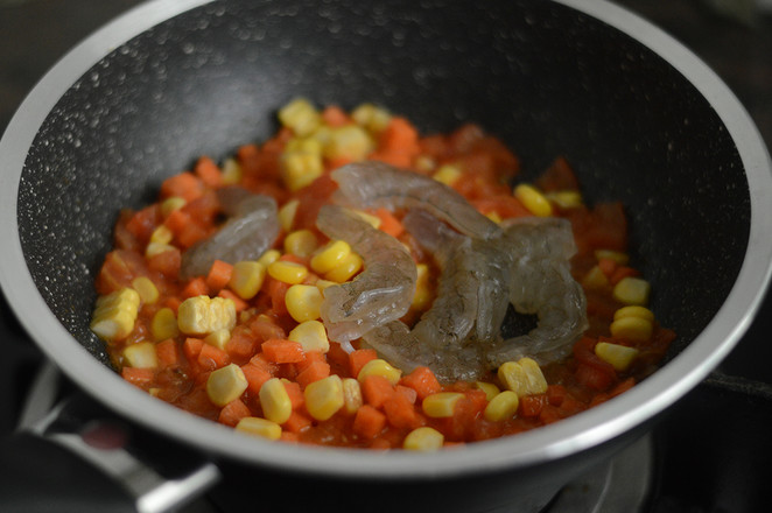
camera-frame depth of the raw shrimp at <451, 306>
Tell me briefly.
31.3 cm, roughly.
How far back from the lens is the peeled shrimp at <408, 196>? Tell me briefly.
34.3 cm.
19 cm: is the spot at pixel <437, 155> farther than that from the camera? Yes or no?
Yes
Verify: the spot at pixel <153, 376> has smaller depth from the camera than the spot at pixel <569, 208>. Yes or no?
Yes
